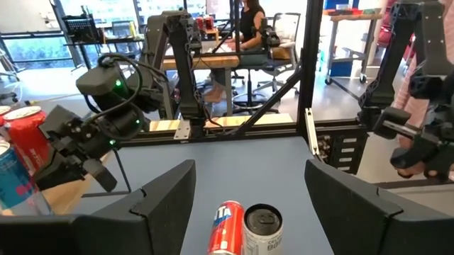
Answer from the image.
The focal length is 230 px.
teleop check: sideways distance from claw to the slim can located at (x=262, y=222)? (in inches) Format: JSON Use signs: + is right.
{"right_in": 1.4}

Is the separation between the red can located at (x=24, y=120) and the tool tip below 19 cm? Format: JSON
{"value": false}

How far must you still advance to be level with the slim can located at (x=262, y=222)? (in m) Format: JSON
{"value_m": 0.152}

